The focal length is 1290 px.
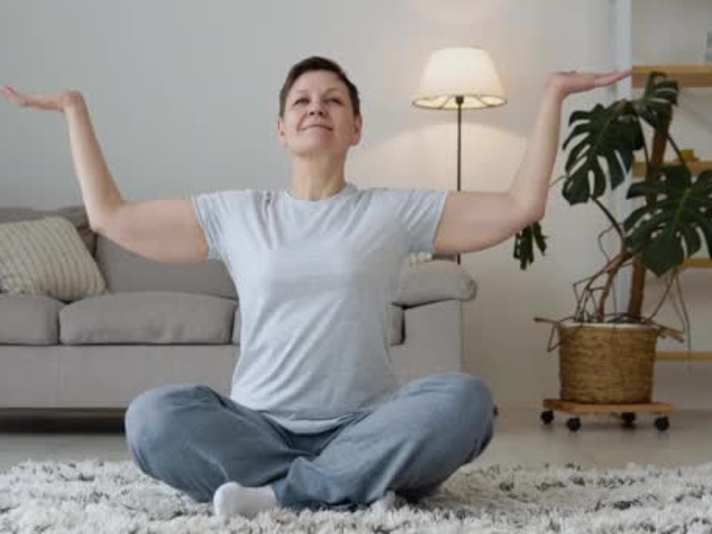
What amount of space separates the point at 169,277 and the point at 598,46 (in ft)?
6.80

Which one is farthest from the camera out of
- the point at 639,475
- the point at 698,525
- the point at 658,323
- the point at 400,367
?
the point at 658,323

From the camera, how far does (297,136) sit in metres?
2.24

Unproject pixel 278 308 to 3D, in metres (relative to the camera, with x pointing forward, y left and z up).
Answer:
(2.21, 0.13, -0.07)

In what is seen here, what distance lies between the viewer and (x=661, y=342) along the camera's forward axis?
17.7ft

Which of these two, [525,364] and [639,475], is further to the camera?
[525,364]

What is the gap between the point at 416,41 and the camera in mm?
5420

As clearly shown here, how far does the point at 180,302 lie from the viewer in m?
4.13

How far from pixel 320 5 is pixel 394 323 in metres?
1.83

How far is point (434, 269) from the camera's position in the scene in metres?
4.23

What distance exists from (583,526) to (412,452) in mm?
297

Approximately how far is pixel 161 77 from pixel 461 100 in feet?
4.14

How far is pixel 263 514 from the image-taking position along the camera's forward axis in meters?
2.05

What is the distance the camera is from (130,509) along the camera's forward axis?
2.23 metres

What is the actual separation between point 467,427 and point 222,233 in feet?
1.84

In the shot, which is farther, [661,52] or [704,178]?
[661,52]

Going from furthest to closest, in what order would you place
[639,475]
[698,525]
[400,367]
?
[400,367] > [639,475] > [698,525]

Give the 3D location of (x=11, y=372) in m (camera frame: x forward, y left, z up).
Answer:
(4.07, 1.09, -0.33)

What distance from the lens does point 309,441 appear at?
2220 millimetres

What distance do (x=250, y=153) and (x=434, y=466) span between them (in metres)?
3.39

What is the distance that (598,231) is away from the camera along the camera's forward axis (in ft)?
17.8

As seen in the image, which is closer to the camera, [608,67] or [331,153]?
[331,153]

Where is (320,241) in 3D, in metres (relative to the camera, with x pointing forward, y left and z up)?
(2.21, 0.06, 0.04)
